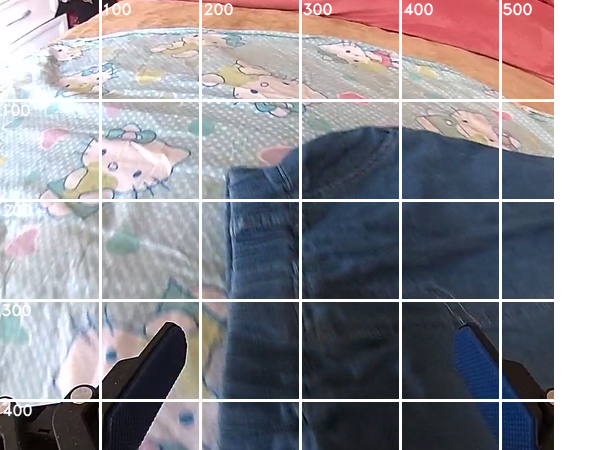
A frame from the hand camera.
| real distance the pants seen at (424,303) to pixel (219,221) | 134 millimetres |
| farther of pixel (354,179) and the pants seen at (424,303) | Pixel (354,179) |
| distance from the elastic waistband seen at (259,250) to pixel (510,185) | 227 millimetres |
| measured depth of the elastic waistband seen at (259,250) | 173 millimetres |
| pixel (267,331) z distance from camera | 139 millimetres |
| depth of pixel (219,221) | 209 millimetres |
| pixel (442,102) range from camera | 340 millimetres |
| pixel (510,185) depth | 235 millimetres |
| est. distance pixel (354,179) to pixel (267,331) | 122 millimetres |
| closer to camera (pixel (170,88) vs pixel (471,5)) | Pixel (170,88) |
